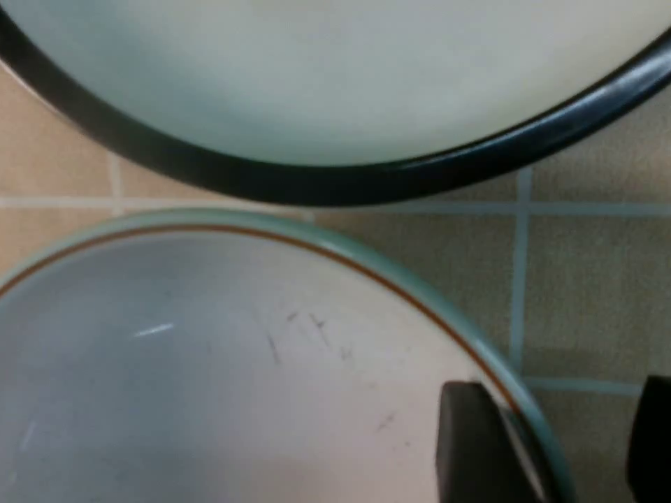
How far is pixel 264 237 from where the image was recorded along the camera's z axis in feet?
0.43

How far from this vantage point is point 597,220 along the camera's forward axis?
135 millimetres

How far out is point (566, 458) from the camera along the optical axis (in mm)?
144

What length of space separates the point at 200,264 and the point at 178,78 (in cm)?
4.0

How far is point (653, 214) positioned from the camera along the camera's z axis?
13.3cm

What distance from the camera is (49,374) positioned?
0.511ft

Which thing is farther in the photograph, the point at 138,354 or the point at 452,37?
the point at 138,354

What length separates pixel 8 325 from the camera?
0.492 feet

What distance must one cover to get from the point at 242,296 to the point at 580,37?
0.09 meters

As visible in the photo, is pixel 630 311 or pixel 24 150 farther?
pixel 24 150

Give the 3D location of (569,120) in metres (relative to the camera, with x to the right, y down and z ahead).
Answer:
(0.040, -0.023, 0.111)

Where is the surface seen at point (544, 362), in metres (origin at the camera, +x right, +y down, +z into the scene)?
(0.047, 0.025, 0.141)

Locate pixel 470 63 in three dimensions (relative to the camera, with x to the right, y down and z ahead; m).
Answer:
(0.026, -0.037, 0.125)

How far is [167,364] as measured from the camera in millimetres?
150

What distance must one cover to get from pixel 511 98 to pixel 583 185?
0.03 metres

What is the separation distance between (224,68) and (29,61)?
0.04 meters

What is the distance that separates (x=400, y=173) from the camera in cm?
11.7

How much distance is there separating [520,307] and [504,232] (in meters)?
0.02

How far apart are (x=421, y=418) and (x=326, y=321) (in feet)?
0.10

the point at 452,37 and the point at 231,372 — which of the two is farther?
the point at 231,372

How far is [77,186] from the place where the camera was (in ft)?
0.51
